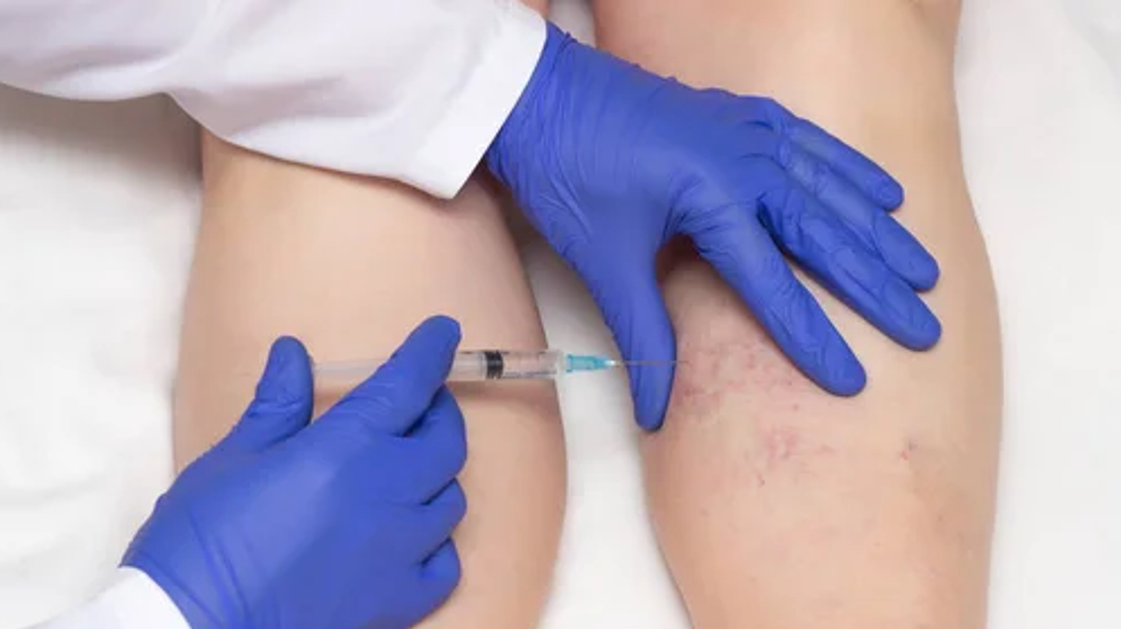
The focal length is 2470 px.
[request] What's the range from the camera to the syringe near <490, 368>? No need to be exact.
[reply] Roughly 90 cm from the viewpoint.
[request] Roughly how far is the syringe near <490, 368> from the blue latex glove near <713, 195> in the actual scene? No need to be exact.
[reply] 10 cm
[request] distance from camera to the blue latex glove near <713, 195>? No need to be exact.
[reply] Somewhere near 90 cm.
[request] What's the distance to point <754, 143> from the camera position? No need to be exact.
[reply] The depth is 91 cm.
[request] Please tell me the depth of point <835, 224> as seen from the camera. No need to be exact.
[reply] I'd say 90 cm.
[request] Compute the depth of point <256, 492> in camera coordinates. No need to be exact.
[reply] Depth: 84 cm.
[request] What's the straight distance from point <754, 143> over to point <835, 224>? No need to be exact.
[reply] About 4 cm.
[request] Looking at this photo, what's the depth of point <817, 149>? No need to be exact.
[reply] About 91 cm.
